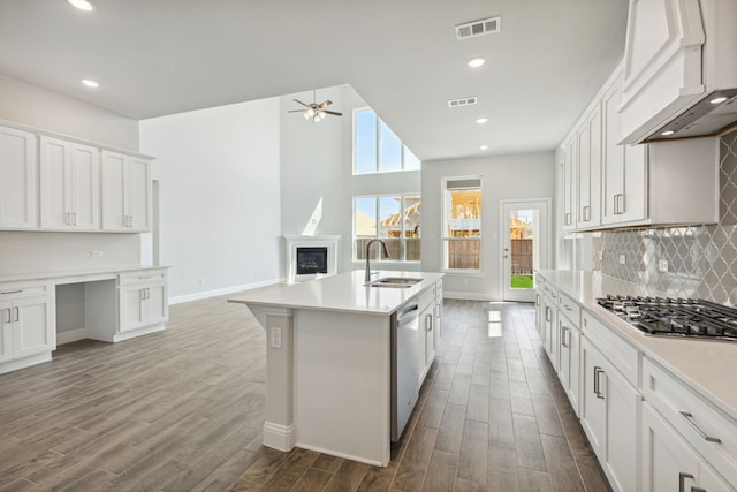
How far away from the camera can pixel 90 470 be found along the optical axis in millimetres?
1874

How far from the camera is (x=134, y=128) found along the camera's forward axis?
4805 millimetres

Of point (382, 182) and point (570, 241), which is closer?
point (570, 241)

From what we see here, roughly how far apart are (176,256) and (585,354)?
6.77 meters

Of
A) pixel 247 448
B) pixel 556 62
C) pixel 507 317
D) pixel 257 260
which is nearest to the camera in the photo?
pixel 247 448

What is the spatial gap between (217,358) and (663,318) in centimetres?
373

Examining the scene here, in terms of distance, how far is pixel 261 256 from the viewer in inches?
353

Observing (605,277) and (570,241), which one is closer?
(605,277)

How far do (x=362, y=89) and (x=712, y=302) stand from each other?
11.3ft

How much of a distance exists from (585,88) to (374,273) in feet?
10.3

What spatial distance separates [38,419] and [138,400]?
1.93ft

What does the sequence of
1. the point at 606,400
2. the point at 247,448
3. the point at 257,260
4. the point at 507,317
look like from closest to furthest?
the point at 606,400 < the point at 247,448 < the point at 507,317 < the point at 257,260

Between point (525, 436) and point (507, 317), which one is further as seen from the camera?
point (507, 317)

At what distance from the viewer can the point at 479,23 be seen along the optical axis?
8.59 feet

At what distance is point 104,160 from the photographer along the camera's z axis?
165 inches

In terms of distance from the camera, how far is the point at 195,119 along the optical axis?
22.8 feet

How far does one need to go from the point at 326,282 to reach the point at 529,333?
3070mm

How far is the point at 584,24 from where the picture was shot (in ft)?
8.68

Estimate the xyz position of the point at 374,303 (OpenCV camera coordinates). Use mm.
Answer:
(38, 345, 2029)

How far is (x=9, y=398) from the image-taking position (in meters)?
2.72

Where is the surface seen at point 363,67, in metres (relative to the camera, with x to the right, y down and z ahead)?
(-0.05, -1.73, 3.29)

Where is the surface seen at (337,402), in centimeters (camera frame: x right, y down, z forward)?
(-18, 92, 200)

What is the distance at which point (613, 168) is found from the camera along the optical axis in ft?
7.86
